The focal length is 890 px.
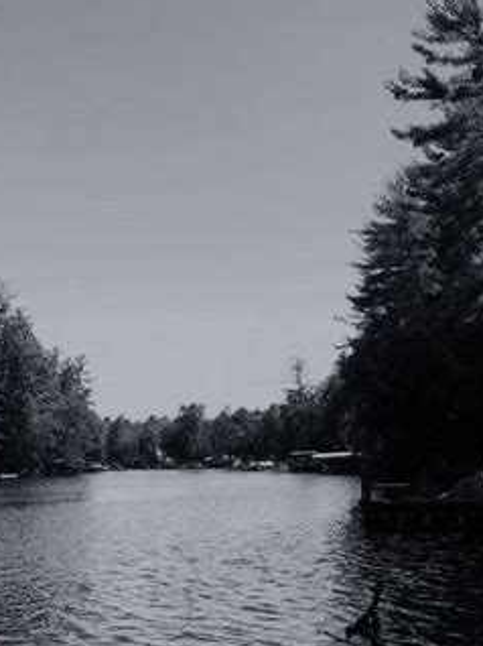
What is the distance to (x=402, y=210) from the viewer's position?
65569 millimetres

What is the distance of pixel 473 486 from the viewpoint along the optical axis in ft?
109

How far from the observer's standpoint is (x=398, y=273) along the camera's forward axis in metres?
65.8

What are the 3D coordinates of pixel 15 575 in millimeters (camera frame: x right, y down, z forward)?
(-5802, 6479, 21876)

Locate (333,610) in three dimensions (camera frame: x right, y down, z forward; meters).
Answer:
(1.88, 5.82, 17.70)

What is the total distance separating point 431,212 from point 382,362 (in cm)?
1612

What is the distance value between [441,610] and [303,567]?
21.8ft

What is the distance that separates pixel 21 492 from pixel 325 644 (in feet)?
163

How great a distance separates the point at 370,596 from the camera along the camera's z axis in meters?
19.4

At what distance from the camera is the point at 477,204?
45232 mm

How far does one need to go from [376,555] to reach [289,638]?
11773 mm

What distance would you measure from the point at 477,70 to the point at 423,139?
3.69 m

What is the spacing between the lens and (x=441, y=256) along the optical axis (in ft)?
168

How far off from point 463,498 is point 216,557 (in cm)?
1110

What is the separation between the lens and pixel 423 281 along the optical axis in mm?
64217

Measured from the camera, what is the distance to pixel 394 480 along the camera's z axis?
142ft

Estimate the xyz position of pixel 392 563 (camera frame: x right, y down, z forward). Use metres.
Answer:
(4.19, 6.68, 24.50)

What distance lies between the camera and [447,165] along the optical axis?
4506cm
